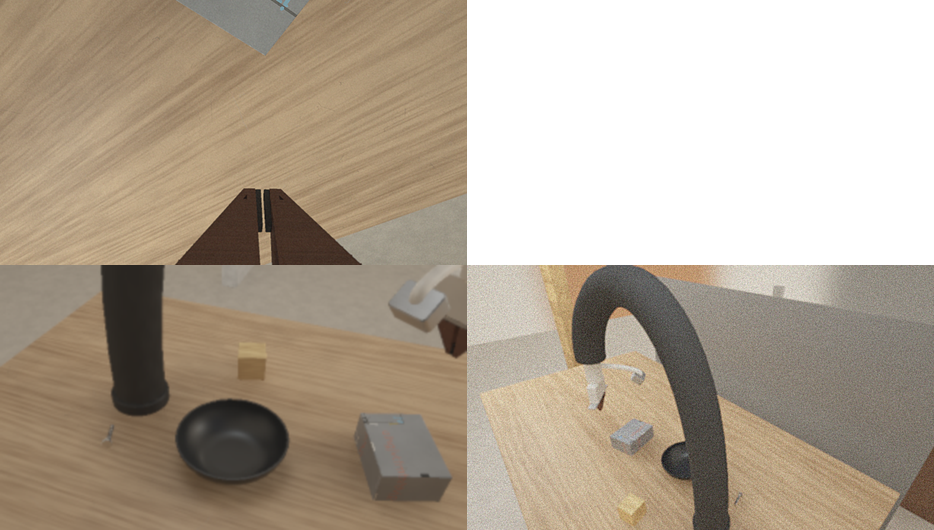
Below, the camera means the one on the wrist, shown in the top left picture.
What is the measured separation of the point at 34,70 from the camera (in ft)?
0.914

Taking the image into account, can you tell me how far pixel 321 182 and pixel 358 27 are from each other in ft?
0.543

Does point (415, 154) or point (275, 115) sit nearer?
point (275, 115)

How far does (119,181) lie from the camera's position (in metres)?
0.364

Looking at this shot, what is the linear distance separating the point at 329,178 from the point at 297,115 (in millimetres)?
89

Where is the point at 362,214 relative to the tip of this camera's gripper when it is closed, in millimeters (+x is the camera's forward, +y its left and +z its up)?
(245, -132, -67)

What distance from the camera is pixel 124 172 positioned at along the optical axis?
35.5 cm

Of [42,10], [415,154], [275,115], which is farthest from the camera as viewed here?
[415,154]

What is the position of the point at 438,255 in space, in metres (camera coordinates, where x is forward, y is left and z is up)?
(1.823, -1.071, -0.645)

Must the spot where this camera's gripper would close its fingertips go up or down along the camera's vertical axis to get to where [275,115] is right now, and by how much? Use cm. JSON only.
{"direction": "up", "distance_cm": 3.9}

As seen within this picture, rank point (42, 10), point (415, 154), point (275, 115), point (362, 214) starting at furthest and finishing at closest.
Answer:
point (362, 214) > point (415, 154) > point (275, 115) > point (42, 10)

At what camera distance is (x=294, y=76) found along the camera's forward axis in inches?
10.77

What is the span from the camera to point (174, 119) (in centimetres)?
30.6

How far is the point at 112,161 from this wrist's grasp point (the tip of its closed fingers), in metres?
0.240

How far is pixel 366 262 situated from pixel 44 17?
6.607 ft

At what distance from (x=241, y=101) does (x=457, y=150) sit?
20.4 centimetres

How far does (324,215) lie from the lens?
0.390 meters

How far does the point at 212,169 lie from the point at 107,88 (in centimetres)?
12.5

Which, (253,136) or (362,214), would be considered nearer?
(253,136)

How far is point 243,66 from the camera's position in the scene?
270 mm

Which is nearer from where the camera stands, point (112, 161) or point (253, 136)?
point (253, 136)

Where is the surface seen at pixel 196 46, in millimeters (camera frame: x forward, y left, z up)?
(260, 28, 64)

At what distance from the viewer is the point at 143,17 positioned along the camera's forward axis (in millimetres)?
247

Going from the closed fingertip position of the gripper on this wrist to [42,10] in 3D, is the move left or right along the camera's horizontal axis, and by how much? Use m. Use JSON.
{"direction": "left", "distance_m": 0.146}

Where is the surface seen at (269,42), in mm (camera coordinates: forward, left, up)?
(204, -21, 52)

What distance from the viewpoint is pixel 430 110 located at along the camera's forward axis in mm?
291

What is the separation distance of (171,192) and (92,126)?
10.9cm
